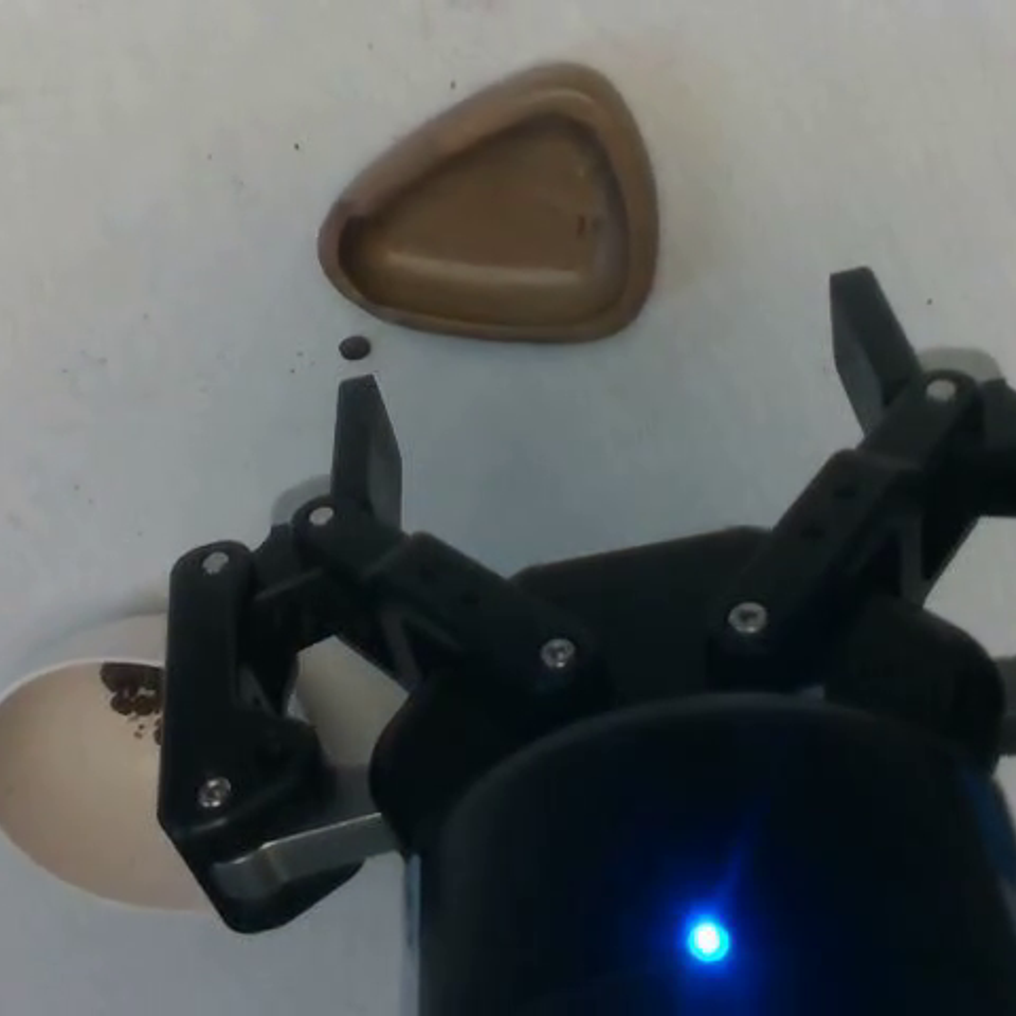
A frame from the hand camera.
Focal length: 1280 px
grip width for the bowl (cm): 8.9
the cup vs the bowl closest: bowl
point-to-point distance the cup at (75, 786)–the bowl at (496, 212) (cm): 26.3
